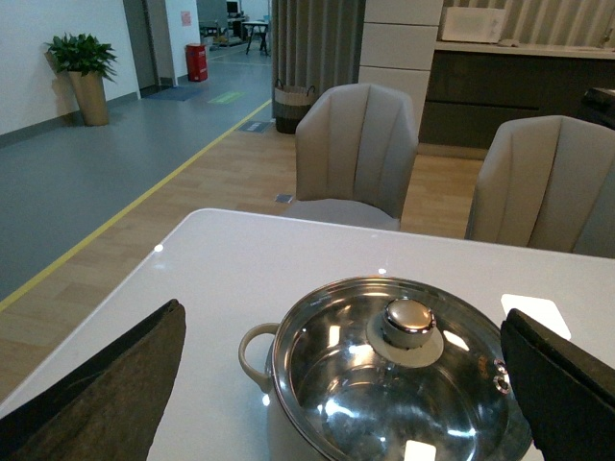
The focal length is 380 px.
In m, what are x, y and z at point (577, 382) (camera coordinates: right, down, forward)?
(0.053, 0.029, 0.075)

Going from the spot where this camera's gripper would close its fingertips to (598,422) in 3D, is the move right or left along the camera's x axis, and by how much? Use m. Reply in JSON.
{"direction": "right", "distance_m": 0.045}

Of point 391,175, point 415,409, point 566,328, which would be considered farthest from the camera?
point 391,175

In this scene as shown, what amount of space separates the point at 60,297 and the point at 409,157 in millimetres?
1601

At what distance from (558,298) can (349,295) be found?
45.2cm

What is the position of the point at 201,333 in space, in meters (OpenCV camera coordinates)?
(-0.158, 0.145, 0.571)

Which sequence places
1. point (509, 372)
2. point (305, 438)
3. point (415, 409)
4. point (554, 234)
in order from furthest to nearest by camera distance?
point (554, 234) > point (415, 409) > point (305, 438) > point (509, 372)

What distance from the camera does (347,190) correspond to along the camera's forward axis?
1.446 metres

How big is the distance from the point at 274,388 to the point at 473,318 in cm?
22.1

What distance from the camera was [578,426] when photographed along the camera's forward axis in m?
0.075

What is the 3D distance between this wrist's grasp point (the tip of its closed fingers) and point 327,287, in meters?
0.336

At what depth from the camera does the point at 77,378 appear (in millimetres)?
69

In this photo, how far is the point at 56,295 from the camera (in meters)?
1.714

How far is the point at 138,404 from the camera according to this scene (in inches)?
3.06

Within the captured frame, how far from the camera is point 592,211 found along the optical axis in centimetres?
98.8

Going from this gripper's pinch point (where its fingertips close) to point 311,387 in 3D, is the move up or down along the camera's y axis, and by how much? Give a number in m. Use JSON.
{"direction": "down", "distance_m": 0.138}

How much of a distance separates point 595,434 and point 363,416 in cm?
37.5

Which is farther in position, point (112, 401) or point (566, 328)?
point (566, 328)

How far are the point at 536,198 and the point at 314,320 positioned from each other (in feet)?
2.900

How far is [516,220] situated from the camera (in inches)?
41.25

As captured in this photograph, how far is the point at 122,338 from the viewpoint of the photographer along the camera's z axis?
0.268 ft

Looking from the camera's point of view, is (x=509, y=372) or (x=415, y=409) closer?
(x=509, y=372)

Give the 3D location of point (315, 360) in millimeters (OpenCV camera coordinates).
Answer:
(9, 133, 409)

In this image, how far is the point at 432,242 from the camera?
2.698ft

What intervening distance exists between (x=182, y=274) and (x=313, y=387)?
391mm

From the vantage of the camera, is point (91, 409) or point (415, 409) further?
point (415, 409)

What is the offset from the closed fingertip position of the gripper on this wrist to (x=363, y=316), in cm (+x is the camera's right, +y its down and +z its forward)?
(5.5, 6.9, 33.3)
